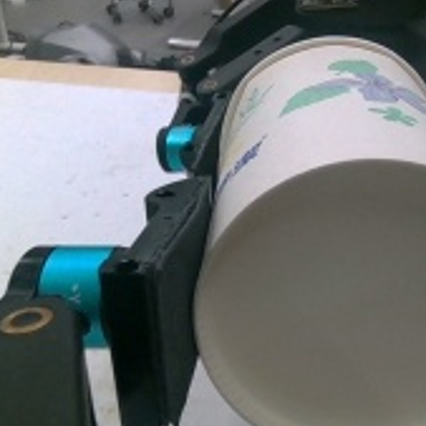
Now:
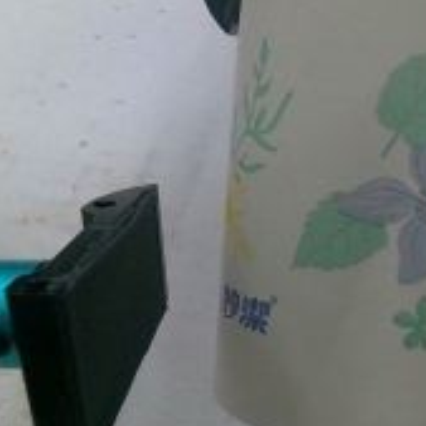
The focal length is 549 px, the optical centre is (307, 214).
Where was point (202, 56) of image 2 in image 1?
hidden
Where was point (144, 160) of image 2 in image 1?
hidden
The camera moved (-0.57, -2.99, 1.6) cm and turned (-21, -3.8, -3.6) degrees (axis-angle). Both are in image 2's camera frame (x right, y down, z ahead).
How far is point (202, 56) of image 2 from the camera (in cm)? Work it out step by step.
In image 1: hidden, so can't triangulate
Depth ≈ 30.5 cm
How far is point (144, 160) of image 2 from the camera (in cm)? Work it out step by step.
In image 1: hidden, so can't triangulate
Depth ≈ 25.8 cm
